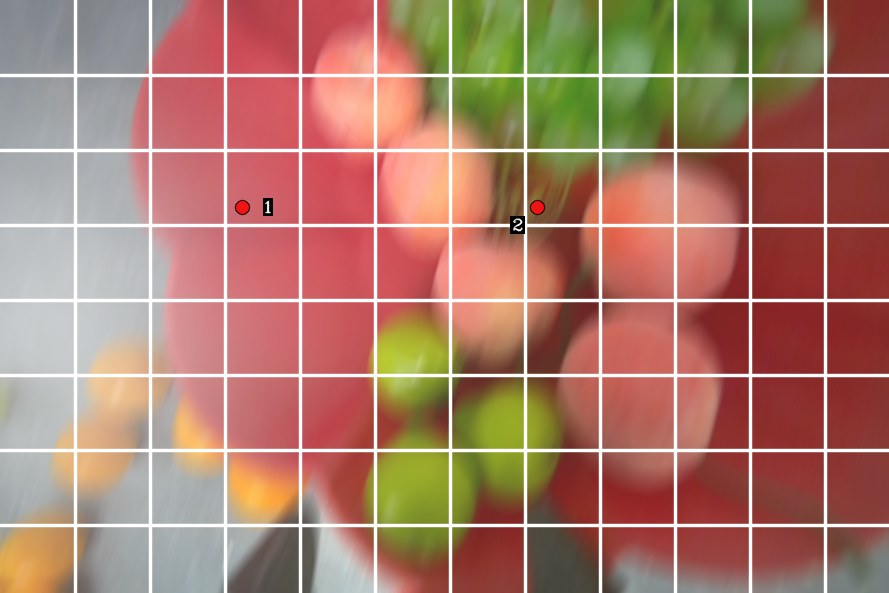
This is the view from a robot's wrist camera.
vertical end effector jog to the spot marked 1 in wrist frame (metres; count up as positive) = 0.06
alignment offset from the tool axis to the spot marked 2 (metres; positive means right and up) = 0.04, 0.06
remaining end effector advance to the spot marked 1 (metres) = 0.09
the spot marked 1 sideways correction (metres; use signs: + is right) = -0.07
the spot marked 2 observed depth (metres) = 0.14
